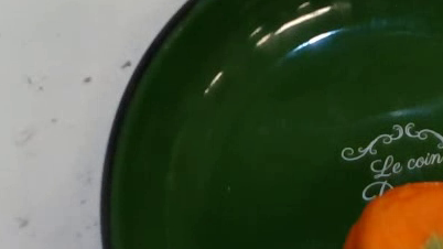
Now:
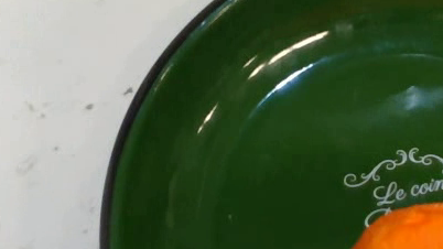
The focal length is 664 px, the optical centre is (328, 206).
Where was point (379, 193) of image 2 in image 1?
[376, 166]
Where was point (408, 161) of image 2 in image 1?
[404, 135]
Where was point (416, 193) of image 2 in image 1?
[412, 166]
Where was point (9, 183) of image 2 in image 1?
[6, 155]
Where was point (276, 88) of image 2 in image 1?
[275, 63]
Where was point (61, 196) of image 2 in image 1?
[59, 168]
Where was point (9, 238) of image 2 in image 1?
[6, 209]
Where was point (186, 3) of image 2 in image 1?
out of view
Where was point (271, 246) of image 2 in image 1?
[270, 217]
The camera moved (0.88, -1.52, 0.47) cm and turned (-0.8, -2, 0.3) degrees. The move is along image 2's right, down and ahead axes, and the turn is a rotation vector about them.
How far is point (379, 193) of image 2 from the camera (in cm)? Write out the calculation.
In image 1: (376, 166)
Lens distortion: small
Without the rotation = (376, 166) rotated by (0.8, 2, -0.3) degrees = (399, 156)
Parallax in y = 156 - 193 = -37 px
Pixels from centre = 156 - 206 = -50 px
Depth = (focal length * move down - pixels from centre * move ahead) / parallax = (664 * (-1.52) - (-50) * 0.47) / (-37) = (-1009.28 - (-23.5)) / (-37) = -985.78 / (-37) = 26.6 cm
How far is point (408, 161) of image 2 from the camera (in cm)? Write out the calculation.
In image 1: (404, 135)
Lens distortion: small
Without the rotation = (404, 135) rotated by (0.8, 2, -0.3) degrees = (427, 125)
Parallax in y = 125 - 161 = -36 px
Pixels from centre = 125 - 206 = -81 px
Depth = (focal length * move down - pixels from centre * move ahead) / parallax = (664 * (-1.52) - (-81) * 0.47) / (-36) = (-1009.28 - (-38.07)) / (-36) = -971.21 / (-36) = 27.0 cm
